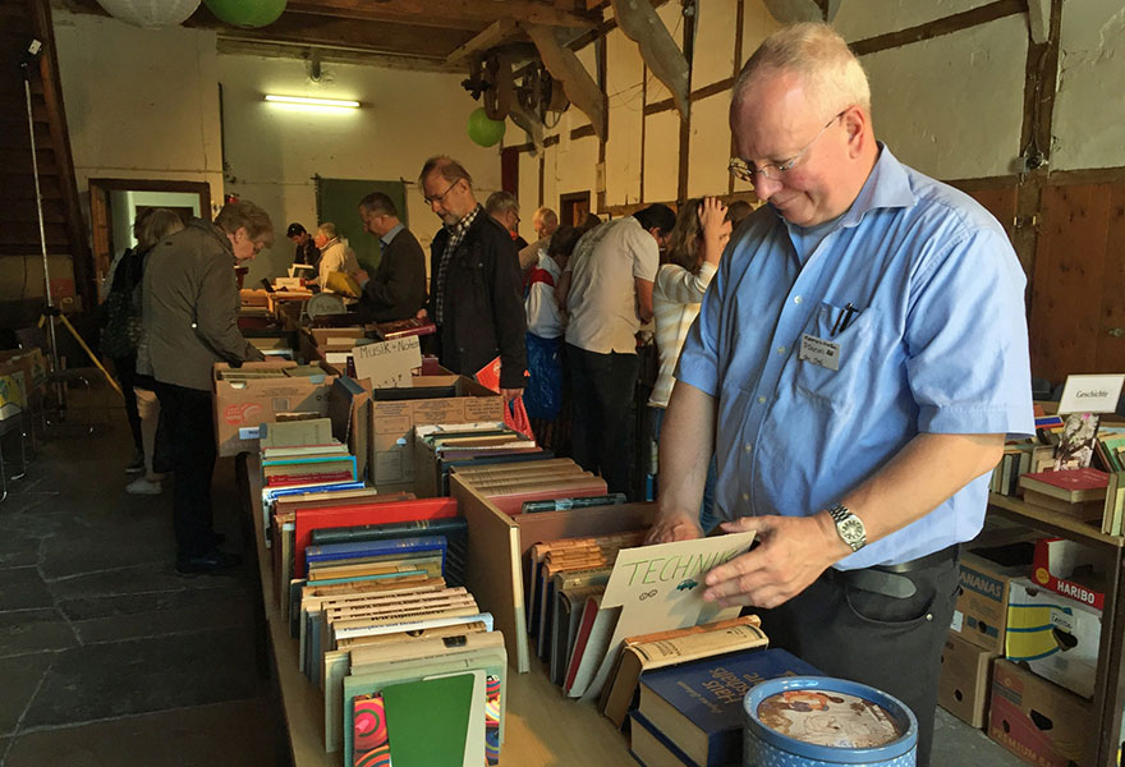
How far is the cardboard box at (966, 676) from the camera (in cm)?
277.0
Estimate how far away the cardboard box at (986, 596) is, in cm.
276.4
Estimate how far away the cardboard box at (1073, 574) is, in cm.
257.7
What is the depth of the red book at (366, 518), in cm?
157.0
